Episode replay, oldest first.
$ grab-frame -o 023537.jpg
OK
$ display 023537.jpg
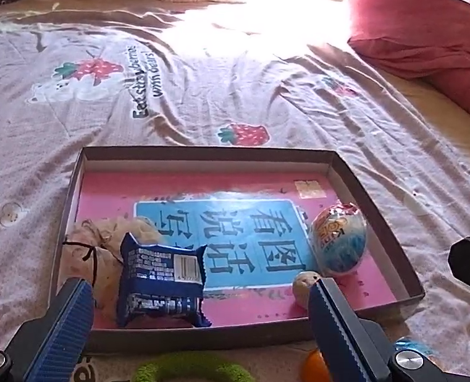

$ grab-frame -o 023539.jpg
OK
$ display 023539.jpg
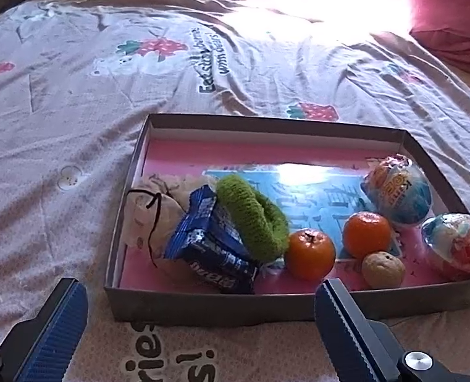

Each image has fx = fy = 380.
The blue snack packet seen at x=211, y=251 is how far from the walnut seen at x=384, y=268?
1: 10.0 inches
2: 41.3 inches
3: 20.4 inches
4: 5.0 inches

4

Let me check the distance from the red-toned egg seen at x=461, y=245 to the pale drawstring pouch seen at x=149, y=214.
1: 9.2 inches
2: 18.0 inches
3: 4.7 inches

1

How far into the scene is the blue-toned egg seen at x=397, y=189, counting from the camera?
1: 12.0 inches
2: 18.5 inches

1

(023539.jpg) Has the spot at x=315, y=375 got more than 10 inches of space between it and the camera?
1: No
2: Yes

1

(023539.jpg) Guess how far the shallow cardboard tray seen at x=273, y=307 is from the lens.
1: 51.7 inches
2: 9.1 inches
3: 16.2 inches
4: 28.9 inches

2

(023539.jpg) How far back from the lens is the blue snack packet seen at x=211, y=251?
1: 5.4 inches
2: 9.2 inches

2

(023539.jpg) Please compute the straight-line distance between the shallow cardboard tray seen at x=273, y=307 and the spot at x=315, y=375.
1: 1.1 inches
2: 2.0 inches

2

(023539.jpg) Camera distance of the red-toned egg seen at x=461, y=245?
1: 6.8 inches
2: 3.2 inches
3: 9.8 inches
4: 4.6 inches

3

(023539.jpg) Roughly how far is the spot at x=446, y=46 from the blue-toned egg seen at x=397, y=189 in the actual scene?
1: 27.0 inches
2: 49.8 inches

1

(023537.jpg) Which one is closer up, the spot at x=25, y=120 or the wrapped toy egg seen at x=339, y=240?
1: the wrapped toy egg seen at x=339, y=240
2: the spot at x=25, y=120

1

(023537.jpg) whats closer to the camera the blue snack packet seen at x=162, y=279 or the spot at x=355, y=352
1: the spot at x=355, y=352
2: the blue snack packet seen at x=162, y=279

1

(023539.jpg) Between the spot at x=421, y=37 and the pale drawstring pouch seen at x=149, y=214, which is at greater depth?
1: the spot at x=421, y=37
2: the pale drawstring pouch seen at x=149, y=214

1

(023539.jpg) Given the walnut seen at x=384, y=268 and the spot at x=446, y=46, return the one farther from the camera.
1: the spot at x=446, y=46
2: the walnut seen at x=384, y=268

1

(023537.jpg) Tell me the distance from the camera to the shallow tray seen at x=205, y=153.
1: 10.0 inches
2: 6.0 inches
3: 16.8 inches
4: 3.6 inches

3

